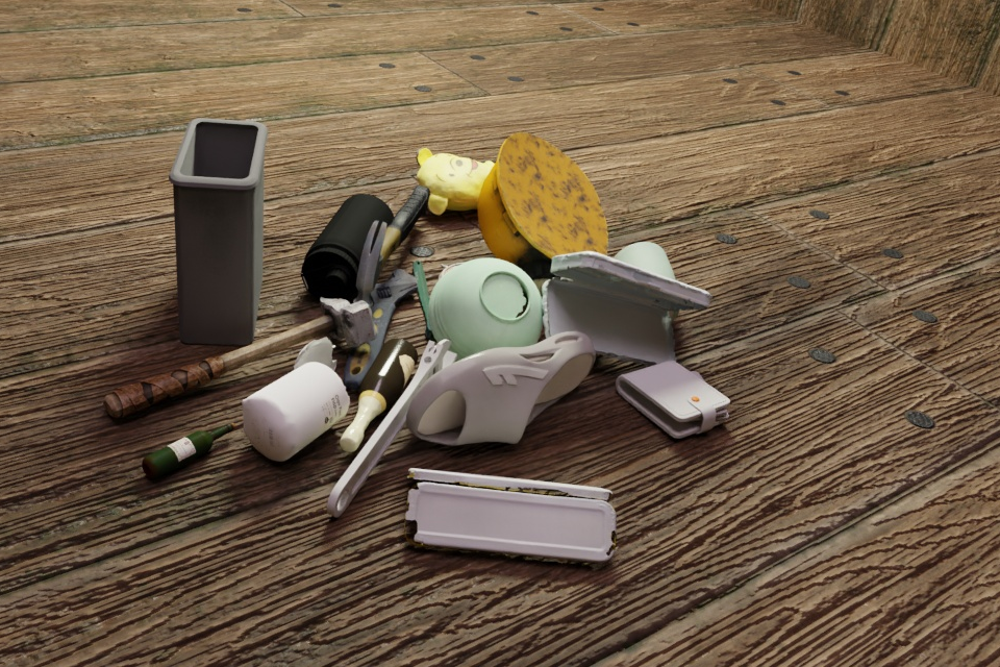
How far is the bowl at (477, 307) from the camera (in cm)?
117.8
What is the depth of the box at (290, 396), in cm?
103.9
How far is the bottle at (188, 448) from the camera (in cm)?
98.3
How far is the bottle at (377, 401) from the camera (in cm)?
107.6
